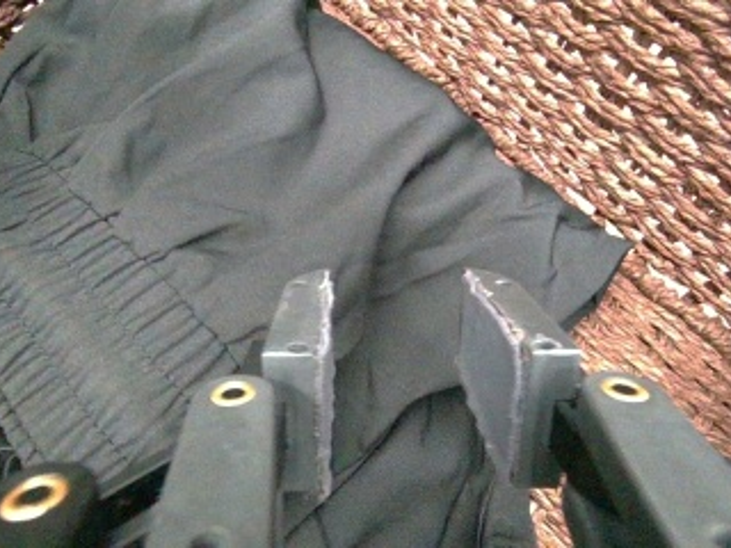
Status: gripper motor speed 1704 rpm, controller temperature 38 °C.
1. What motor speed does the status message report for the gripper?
The reported gripper motor speed is 1704 rpm.
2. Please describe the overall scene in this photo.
A dark grey garment with a gathered, elastic-looking band lies rumpled against a brown woven surface. The two jaws of a gripper extend into the view from the bottom and are held open above the fabric.
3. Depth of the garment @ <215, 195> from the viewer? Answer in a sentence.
I'd say 16.2 centimeters.
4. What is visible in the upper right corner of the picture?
A brown woven, wicker-like surface.
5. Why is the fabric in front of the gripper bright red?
The fabric is not bright red; it is dark grey.
